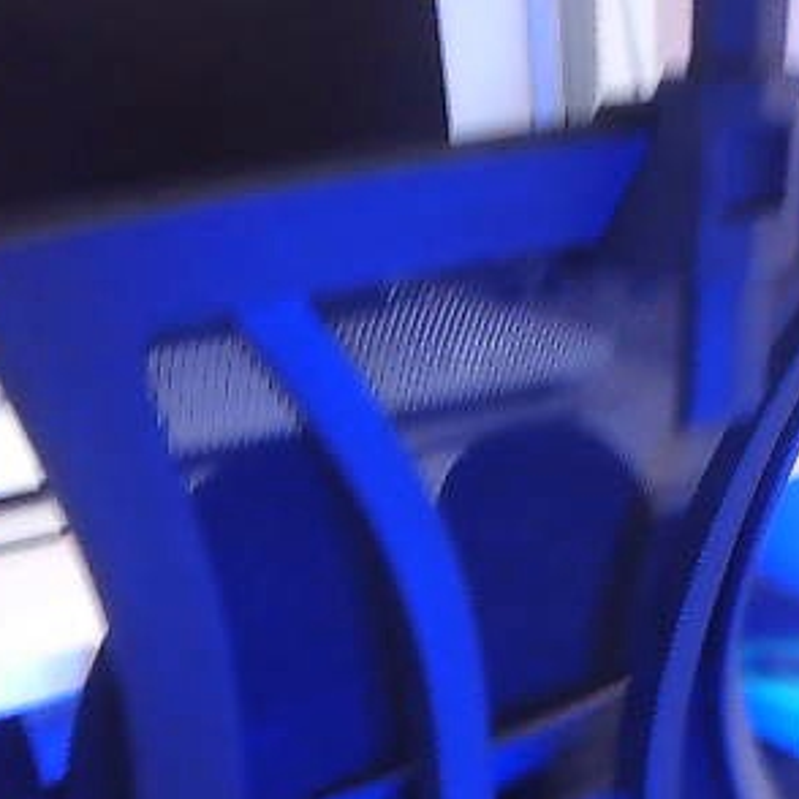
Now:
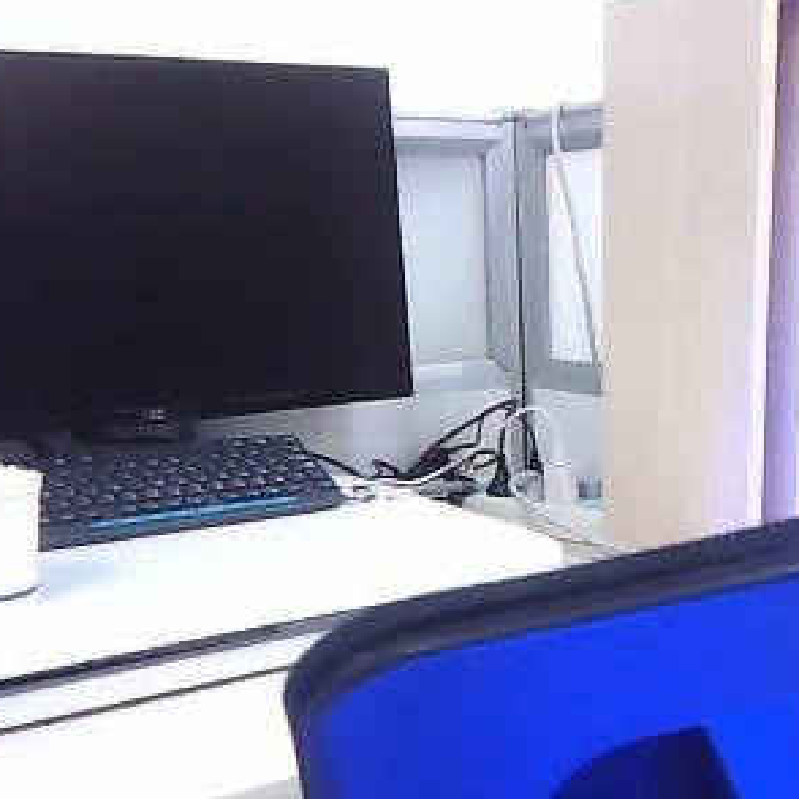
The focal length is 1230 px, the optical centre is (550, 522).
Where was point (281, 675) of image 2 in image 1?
hidden
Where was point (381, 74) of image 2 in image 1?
out of view
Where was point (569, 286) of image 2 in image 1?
[619, 70]
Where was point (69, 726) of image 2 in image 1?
hidden
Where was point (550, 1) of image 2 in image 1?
out of view
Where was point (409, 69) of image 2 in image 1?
out of view
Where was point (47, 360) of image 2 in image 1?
[80, 160]
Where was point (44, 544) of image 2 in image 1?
hidden
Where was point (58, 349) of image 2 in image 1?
[90, 148]
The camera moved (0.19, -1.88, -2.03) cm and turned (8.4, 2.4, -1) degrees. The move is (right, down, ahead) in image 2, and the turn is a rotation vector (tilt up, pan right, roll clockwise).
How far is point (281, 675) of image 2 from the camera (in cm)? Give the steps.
Match in image 1: hidden, so can't triangulate
Depth by eye ~ 90.9 cm
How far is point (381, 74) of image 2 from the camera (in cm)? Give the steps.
Match in image 1: out of view, so can't triangulate
Depth by eye ~ 124.2 cm
